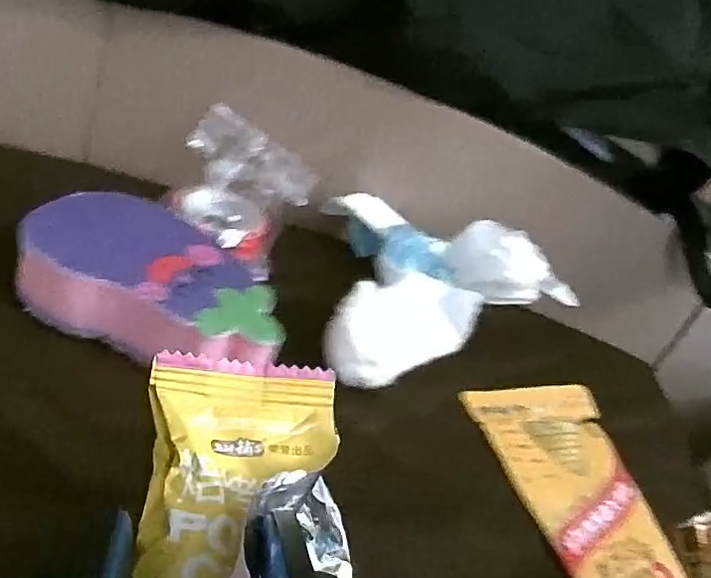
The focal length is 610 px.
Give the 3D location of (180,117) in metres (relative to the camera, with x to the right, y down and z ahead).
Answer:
(-0.094, -0.098, 0.327)

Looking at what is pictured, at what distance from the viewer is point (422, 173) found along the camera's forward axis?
35.7 centimetres

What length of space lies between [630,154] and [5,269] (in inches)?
14.18

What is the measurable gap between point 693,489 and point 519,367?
0.148 meters

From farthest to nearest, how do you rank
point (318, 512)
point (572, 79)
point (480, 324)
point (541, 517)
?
point (480, 324) > point (572, 79) > point (541, 517) > point (318, 512)

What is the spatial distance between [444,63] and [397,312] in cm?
14.1

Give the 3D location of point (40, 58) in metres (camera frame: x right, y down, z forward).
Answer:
(-0.169, -0.137, 0.297)

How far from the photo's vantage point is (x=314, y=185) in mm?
355

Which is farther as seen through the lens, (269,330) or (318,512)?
(269,330)

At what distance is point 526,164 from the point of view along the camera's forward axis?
0.357 m

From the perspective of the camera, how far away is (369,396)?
10.29 inches

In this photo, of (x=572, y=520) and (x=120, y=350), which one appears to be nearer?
(x=120, y=350)

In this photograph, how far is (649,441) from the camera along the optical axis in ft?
1.148

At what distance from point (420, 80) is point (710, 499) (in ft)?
1.015

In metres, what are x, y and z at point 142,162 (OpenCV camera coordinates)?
(-0.121, -0.076, 0.338)

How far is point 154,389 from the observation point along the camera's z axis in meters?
0.135

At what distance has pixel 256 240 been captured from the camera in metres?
0.302

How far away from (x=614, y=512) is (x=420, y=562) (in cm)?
13.0

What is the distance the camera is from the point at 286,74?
32.0cm

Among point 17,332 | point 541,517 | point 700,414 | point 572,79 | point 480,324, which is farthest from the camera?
point 700,414

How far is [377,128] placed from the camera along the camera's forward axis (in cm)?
34.1

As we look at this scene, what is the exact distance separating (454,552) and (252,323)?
11.4cm

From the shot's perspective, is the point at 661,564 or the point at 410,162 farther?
the point at 410,162
